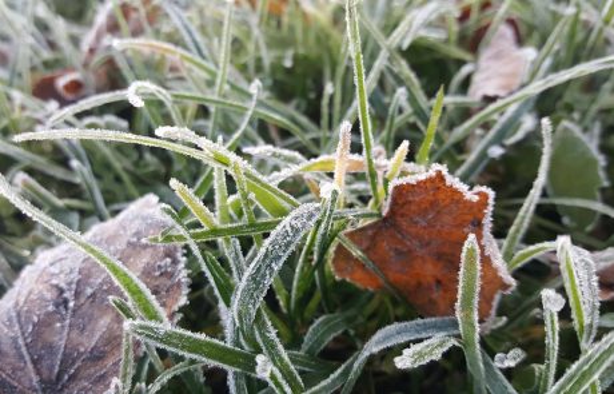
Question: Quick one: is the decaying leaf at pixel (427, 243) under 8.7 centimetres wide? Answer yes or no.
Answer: yes

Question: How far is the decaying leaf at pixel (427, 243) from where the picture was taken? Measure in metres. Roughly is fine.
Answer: 0.31 metres

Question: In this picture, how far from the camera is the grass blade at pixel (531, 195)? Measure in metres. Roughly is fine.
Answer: 0.31 metres

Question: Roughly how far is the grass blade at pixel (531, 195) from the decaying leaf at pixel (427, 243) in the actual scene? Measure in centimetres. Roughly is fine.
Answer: 3 centimetres

